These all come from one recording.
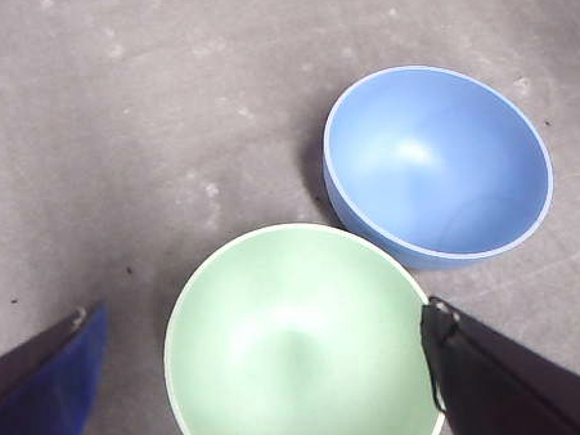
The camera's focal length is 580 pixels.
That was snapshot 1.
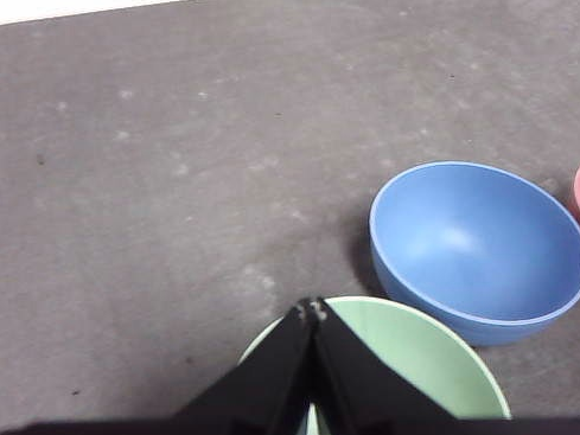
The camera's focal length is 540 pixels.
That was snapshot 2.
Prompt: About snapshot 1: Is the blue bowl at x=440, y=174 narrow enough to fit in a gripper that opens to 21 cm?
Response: yes

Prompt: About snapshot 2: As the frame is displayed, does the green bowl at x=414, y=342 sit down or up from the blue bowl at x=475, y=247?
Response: down

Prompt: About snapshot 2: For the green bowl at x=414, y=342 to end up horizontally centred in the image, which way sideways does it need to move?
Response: left

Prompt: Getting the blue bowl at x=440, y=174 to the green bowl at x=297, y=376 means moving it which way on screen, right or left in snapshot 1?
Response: left

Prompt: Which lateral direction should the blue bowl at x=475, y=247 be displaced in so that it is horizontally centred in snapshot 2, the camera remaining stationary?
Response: left

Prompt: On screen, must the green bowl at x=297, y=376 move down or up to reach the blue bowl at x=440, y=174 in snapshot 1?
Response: up

